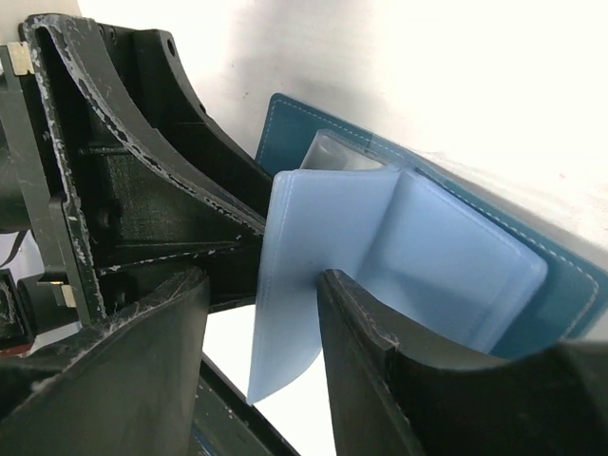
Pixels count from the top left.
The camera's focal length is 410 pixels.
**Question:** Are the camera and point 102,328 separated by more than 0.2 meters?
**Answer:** No

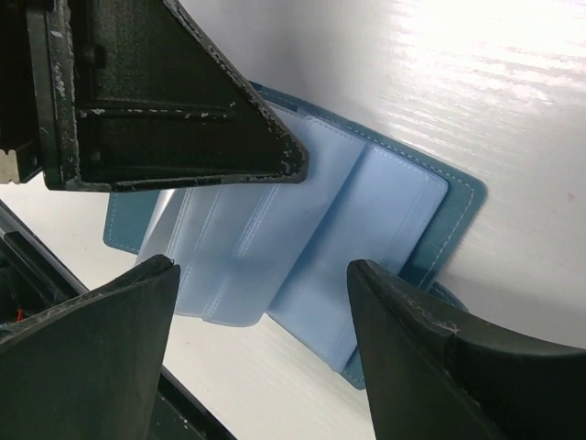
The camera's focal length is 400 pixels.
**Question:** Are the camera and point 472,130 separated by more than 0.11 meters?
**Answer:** Yes

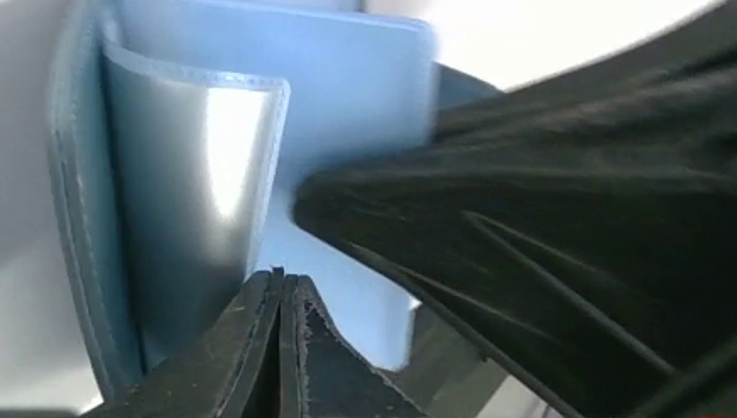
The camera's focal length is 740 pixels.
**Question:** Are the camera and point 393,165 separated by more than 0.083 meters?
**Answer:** Yes

